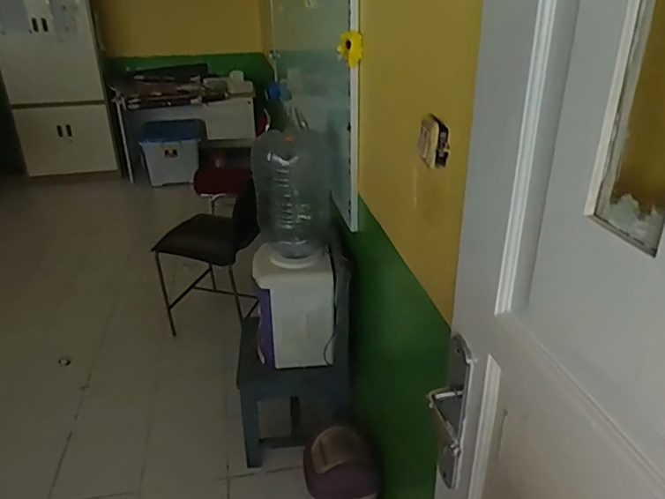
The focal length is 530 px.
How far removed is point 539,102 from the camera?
477 millimetres

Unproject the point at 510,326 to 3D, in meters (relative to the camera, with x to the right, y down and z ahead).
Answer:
(0.190, 0.082, 0.567)

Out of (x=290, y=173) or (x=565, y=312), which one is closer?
(x=565, y=312)

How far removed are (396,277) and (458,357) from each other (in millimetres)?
1035

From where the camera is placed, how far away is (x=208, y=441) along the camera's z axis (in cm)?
200.6

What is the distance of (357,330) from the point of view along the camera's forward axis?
178.4 centimetres

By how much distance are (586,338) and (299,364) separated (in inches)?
55.44

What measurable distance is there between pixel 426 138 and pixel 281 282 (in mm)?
932

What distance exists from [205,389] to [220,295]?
0.744 meters

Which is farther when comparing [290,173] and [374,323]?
[374,323]

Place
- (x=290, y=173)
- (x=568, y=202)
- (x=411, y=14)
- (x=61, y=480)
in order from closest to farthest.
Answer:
(x=568, y=202)
(x=411, y=14)
(x=290, y=173)
(x=61, y=480)

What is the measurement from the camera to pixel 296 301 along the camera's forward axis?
172.5 cm

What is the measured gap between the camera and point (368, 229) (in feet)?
5.315

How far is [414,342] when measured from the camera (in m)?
1.791

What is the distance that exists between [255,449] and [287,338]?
480mm

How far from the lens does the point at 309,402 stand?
188.5 cm

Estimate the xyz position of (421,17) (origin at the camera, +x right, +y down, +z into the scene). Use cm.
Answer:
(23.5, -61.7, 140.8)

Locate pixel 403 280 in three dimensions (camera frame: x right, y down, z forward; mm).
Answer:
(228, 100, 1701)

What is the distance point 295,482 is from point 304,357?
44.9 centimetres

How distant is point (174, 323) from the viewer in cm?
276.5

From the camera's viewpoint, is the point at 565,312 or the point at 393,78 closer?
the point at 565,312

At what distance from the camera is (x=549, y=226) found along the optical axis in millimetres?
479

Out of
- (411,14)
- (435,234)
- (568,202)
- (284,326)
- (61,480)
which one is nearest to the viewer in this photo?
(568,202)
